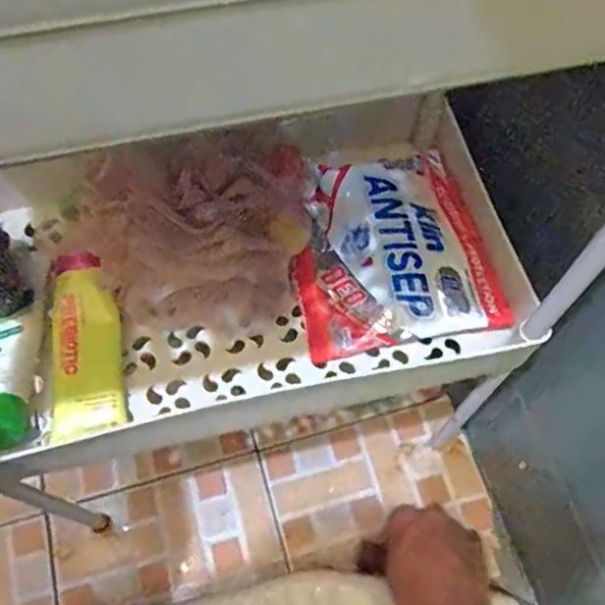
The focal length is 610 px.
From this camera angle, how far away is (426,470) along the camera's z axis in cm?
59.1

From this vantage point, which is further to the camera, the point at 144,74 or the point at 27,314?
the point at 27,314

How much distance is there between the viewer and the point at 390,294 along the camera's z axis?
39.0 centimetres

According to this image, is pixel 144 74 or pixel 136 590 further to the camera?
pixel 136 590

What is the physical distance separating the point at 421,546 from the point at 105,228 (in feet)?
1.031

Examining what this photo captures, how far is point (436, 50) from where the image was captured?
138 mm

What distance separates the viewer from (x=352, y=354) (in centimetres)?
39.0

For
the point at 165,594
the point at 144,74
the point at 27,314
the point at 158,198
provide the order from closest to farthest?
the point at 144,74 < the point at 158,198 < the point at 27,314 < the point at 165,594

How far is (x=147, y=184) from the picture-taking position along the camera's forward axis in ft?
1.125

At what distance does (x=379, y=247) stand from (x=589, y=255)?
148mm

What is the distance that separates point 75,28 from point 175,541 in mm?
535

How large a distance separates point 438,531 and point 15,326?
334 mm

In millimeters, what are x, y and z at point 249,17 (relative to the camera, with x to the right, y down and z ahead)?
(-10, -54, 116)

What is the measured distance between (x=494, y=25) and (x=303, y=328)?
0.926 ft

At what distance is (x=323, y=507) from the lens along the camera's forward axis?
579 millimetres

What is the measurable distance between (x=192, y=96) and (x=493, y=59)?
7.1 centimetres

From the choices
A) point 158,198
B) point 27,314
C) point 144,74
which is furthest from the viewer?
point 27,314

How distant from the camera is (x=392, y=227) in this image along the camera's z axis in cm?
40.4

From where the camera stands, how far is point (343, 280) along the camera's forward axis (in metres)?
0.403

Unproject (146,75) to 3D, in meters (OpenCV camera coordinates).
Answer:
(-0.031, -0.046, 0.124)

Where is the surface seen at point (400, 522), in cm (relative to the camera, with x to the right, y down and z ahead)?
(7.5, 16.9, 46.8)

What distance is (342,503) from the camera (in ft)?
1.911

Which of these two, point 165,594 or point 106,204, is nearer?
point 106,204
